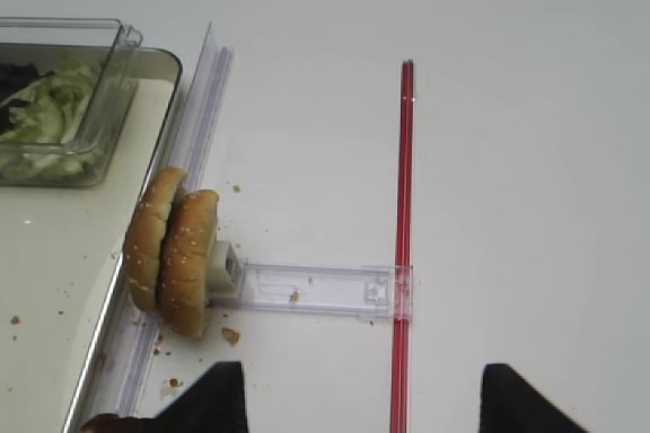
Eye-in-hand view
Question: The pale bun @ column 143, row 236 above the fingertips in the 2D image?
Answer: yes

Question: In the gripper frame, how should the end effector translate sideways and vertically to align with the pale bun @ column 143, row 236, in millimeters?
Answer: left: 116mm / down: 26mm

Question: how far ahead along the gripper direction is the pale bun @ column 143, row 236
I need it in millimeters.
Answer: around 180mm

